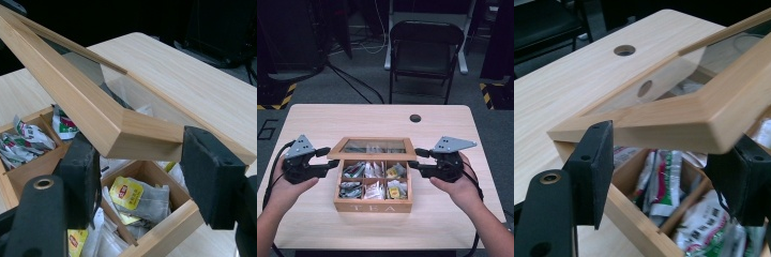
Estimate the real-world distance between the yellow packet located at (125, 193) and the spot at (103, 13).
Around 137.9 centimeters
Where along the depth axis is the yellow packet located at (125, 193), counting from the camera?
Around 24.3 centimeters
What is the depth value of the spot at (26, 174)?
Around 26.2 centimeters
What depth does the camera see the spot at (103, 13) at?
Around 138.5 centimeters
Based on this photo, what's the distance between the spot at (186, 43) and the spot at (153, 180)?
Around 179.2 centimeters
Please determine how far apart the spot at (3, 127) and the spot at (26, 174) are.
Around 8.0 centimeters
